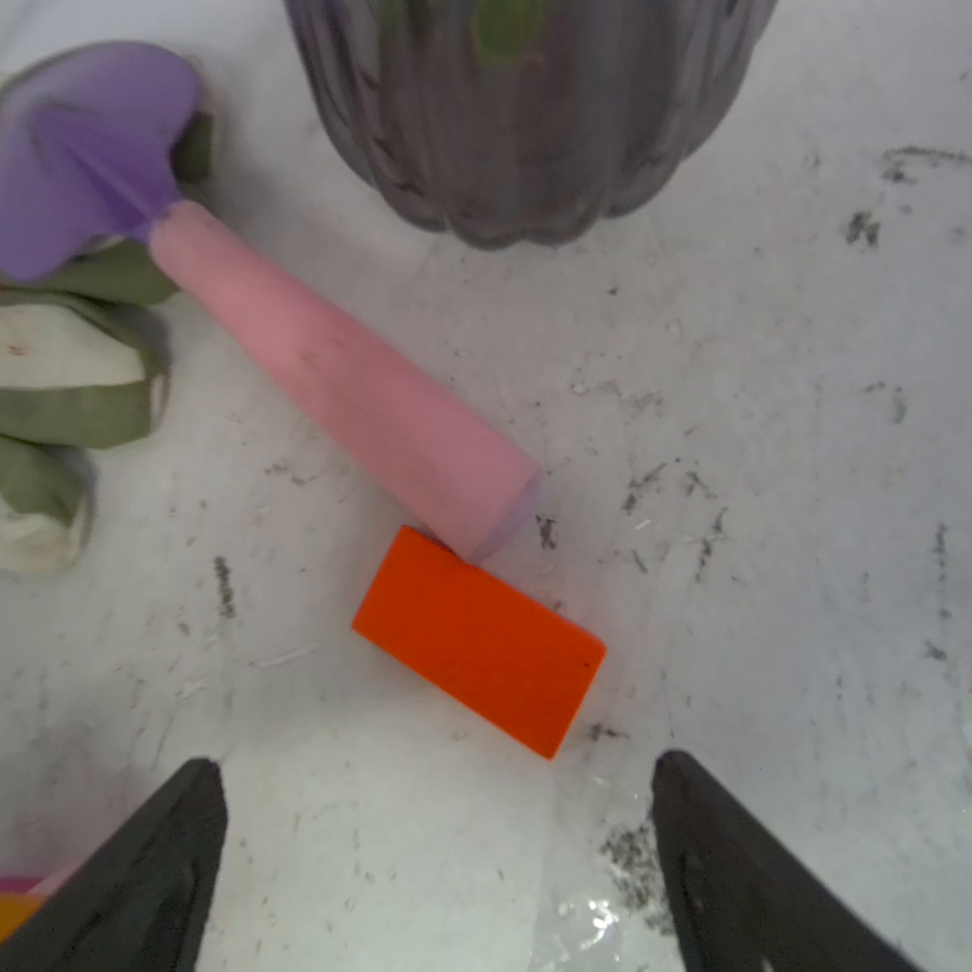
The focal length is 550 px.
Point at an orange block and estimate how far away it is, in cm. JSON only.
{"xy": [475, 645], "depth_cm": 11.7}
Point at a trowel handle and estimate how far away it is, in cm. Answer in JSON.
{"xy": [353, 378], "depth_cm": 11.4}
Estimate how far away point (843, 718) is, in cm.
11.2
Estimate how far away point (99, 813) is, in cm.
14.3
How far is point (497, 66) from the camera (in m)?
0.088
